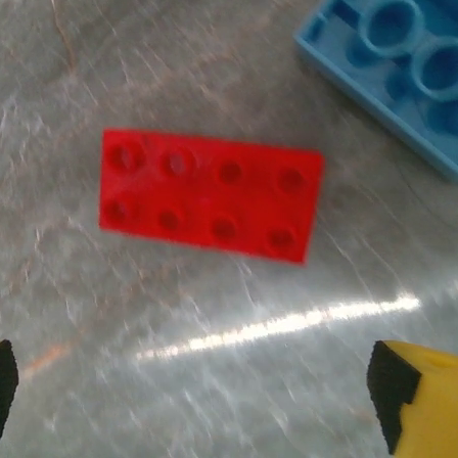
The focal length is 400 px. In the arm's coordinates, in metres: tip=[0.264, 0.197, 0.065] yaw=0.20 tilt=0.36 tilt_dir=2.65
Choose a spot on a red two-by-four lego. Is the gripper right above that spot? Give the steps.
Red two-by-four lego: pixel (209, 210)
Where the gripper would land: (231, 280)
Error right in the image: about -0.003 m
Error up in the image: about 0.029 m
Image right, in the arm's axes = (cos(yaw), sin(yaw)) = (cos(0.20), sin(0.20)) = (0.980, 0.199)
Image up, in the arm's axes = (-sin(yaw), cos(yaw)) = (-0.199, 0.980)
Move = error right * image right + error up * image up = -0.003 * (0.980, 0.199) + 0.029 * (-0.199, 0.980) = (-0.009, 0.028) m
Target = tip + move = (0.264, 0.197) + (-0.009, 0.028) = (0.255, 0.225) m
Distance to move = sqrt((-0.009)^2 + 0.028^2) = 0.029 m
Lined up (within 0.02 m)? 0.029 >= 0.02, so no
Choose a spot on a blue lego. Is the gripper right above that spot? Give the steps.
Blue lego: pixel (416, 53)
Where the gripper would land: (231, 280)
Error right in the image: about 0.046 m
Error up in the image: about 0.070 m
Image right, in the arm's axes = (cos(yaw), sin(yaw)) = (cos(0.20), sin(0.20)) = (0.980, 0.199)
Image up, in the arm's axes = (-sin(yaw), cos(yaw)) = (-0.199, 0.980)
Move = error right * image right + error up * image up = 0.046 * (0.980, 0.199) + 0.070 * (-0.199, 0.980) = (0.031, 0.078) m
Target = tip + move = (0.264, 0.197) + (0.031, 0.078) = (0.295, 0.275) m
Distance to move = sqrt(0.031^2 + 0.078^2) = 0.084 m
Lined up (within 0.02 m)? 0.084 >= 0.02, so no
